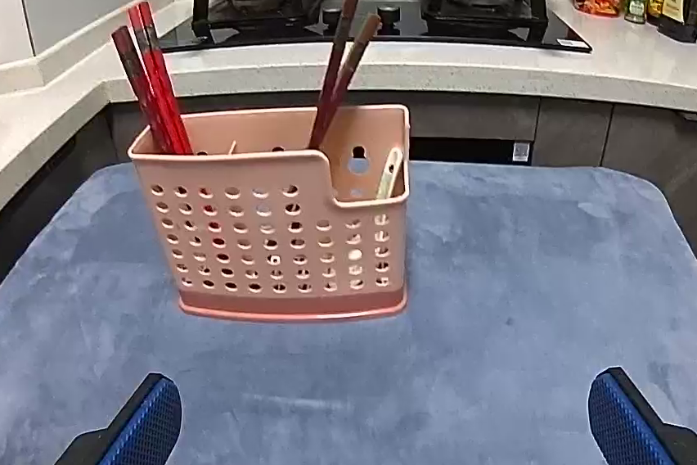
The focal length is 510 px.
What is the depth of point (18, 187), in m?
0.51
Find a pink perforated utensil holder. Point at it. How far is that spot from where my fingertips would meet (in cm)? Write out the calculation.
Where the fingertips would meet: pixel (390, 378), depth ≈ 12.9 cm
Pink perforated utensil holder: pixel (271, 228), depth ≈ 33.2 cm
Forward = object depth - fingertip depth = 33.2 - 12.9 = 20.3 cm
Right of the fingertips ≈ -7.7 cm
Down from the fingertips ≈ -4.3 cm
Distance = √(forward² + right² + down²) = √(20.3² + (-7.7)² + (-4.3)²) = 22.1 cm
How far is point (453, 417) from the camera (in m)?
0.32
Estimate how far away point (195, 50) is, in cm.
75.9
